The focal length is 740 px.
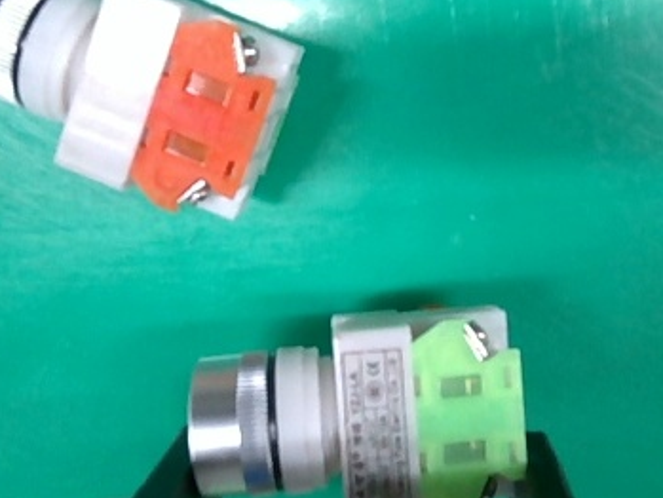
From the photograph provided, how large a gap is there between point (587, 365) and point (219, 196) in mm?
95

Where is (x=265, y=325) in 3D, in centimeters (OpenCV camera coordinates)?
(-1.5, 1.8, 17.8)

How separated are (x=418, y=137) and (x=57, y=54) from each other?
74 mm

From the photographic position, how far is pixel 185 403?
0.185 metres

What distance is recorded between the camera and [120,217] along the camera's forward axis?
0.175 m

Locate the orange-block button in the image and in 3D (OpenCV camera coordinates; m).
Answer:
(130, 92), at (-0.036, -0.028, 0.136)

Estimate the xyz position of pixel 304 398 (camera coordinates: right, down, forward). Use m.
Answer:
(-0.004, 0.027, 0.135)

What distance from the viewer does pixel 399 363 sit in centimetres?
13.1

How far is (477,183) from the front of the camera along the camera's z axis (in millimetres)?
163

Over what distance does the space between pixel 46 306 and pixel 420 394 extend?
0.322 feet

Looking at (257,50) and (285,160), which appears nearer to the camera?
(257,50)

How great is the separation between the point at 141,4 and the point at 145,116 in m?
0.020

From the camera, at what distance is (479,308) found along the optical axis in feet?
0.460

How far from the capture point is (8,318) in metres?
0.184

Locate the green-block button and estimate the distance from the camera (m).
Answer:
[369, 417], 0.131 m

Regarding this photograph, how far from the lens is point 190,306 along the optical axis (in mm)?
179

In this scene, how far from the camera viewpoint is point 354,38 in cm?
15.8

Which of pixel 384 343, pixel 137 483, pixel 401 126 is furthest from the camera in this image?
pixel 137 483

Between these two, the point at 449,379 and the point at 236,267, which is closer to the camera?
the point at 449,379
